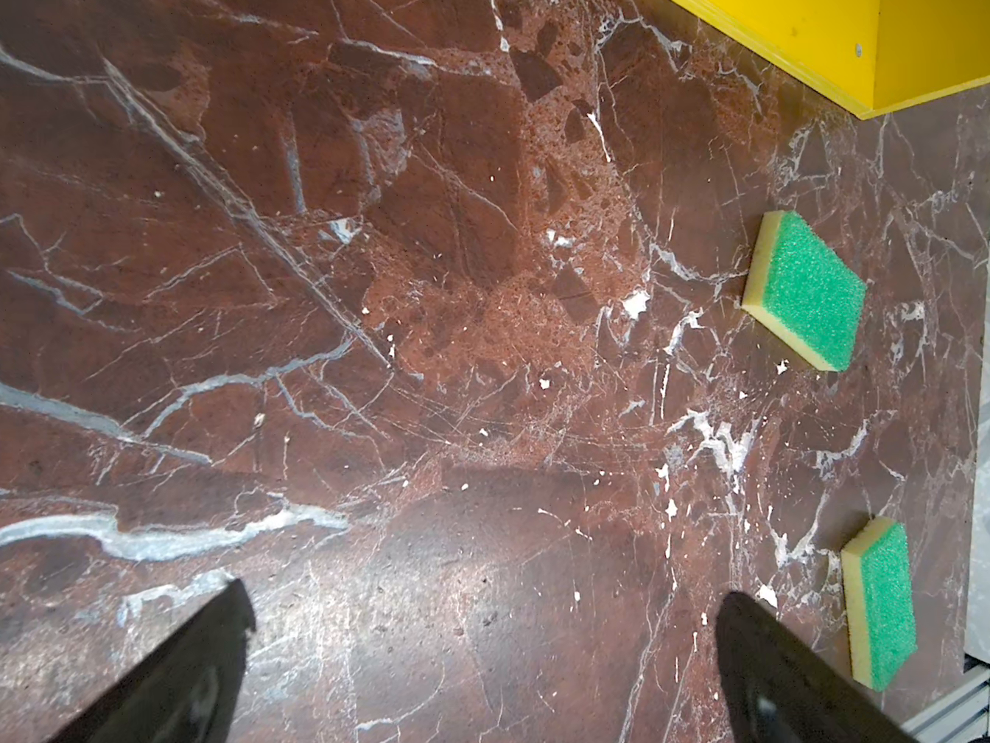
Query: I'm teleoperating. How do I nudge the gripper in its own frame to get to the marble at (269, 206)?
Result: Left 8.1 centimeters, up 4.4 centimeters, forward 13.1 centimeters
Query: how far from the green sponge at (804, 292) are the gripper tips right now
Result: 34.6 centimeters
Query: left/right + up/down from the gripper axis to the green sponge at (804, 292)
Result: Right 22.7 centimeters, down 4.1 centimeters
